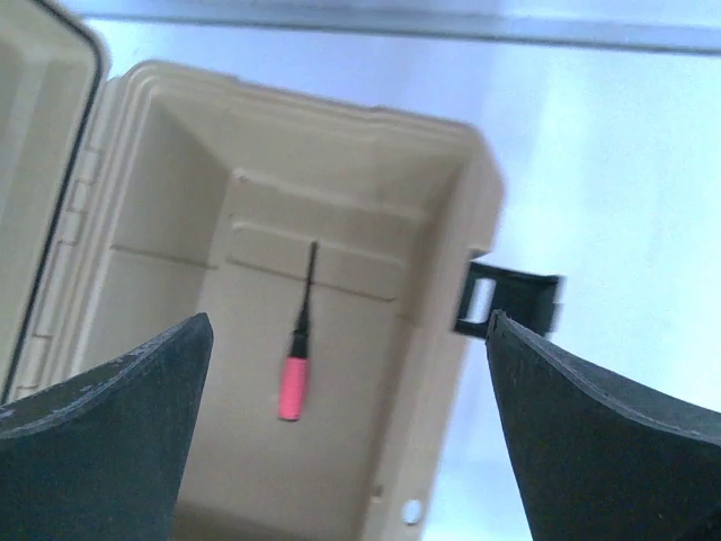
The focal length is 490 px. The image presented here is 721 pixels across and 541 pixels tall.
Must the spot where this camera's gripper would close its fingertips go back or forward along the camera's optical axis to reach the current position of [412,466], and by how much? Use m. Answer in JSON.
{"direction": "forward", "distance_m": 0.125}

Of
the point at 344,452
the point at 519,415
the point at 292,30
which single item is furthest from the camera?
the point at 292,30

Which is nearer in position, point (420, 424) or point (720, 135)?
point (420, 424)

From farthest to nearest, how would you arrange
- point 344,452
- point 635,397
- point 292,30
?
1. point 292,30
2. point 344,452
3. point 635,397

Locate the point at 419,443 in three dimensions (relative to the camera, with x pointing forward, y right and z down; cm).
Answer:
(27.5, 3.3, 9.8)

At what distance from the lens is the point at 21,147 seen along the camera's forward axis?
280mm

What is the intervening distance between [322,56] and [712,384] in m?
0.468

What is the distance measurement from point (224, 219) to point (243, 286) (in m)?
0.066

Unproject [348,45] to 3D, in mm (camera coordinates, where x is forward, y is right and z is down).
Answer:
(475, -12, -220)

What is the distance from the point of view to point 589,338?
438mm

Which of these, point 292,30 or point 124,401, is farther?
point 292,30

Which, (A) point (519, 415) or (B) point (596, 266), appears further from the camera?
(B) point (596, 266)

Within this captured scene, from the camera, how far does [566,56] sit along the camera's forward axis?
0.463 m

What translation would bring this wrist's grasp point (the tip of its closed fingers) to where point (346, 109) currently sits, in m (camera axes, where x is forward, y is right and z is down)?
(0.144, -0.005, -0.114)

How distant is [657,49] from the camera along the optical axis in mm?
460

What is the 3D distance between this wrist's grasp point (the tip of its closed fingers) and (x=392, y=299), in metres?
0.302

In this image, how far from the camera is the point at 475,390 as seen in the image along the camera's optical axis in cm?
44.0

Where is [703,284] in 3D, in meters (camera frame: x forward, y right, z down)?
(0.436, 0.308, 0.013)

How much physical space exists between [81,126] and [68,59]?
3.9 centimetres

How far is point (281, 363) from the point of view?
1.476 feet

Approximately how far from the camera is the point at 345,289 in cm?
45.3

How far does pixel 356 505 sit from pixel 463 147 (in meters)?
0.327

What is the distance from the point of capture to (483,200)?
11.13 inches

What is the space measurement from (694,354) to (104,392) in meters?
0.489

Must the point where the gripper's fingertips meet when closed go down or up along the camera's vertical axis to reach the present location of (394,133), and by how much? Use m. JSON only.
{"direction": "up", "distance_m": 0.100}

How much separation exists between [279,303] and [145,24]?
0.319 metres

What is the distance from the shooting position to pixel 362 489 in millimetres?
435
